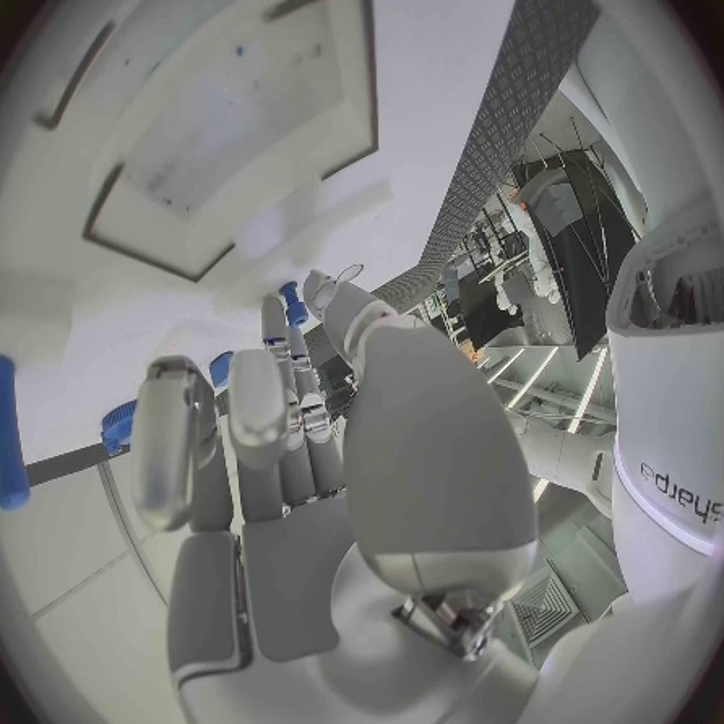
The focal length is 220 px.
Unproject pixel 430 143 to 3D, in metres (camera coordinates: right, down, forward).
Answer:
(0.032, -0.080, 0.079)

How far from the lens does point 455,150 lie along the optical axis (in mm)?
89

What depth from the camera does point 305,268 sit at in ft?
0.392

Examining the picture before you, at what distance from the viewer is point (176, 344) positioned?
103mm

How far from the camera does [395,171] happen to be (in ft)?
0.283

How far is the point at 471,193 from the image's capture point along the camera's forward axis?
0.483 feet

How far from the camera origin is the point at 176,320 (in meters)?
0.087

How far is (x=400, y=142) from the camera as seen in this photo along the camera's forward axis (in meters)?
0.070

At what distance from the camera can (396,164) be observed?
0.270 ft

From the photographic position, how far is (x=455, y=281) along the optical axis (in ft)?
5.932
